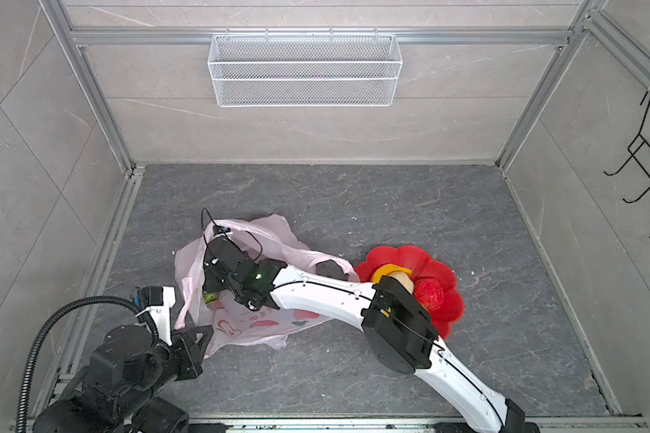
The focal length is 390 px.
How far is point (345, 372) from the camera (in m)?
0.840
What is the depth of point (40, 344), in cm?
47.1
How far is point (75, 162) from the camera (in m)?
0.998
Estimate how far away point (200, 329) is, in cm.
64.9
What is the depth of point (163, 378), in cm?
55.0
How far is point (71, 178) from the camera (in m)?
0.975
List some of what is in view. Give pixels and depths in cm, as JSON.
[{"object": "white wire mesh basket", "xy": [357, 73], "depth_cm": 90.6}]
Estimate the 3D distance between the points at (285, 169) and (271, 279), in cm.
58.5
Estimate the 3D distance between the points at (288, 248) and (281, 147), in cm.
52.4
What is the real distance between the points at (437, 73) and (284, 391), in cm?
85.5
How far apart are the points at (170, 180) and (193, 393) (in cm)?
62.0
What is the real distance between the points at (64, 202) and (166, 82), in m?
0.394
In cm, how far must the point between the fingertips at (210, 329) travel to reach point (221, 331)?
7.1
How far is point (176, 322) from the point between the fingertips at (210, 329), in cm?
7.2
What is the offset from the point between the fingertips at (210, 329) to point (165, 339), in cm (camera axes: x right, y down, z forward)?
-4.5, -1.8, -10.0
